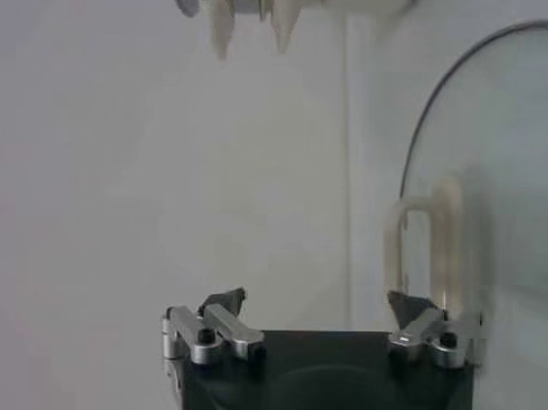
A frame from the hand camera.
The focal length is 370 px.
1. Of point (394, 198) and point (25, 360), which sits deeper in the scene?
point (25, 360)
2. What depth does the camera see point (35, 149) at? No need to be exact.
about 61 cm
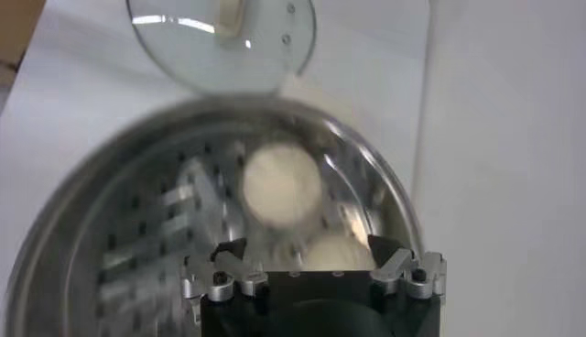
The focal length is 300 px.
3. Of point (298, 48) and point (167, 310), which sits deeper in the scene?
point (298, 48)
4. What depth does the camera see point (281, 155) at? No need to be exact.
about 27 cm
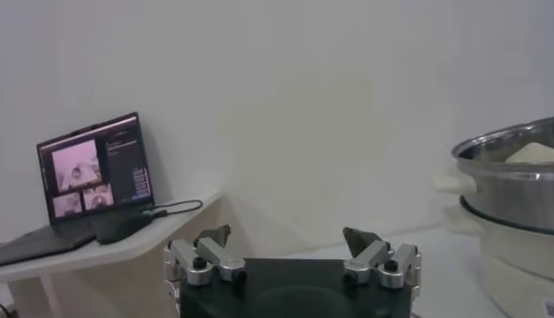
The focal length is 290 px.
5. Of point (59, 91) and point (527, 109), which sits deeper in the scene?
point (59, 91)
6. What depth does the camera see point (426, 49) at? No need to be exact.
about 64 cm
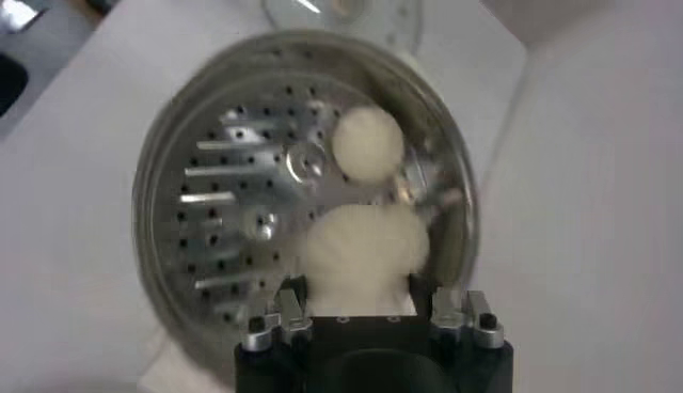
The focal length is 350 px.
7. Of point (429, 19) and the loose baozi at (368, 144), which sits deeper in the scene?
point (429, 19)
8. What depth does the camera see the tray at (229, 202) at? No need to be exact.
about 32 cm
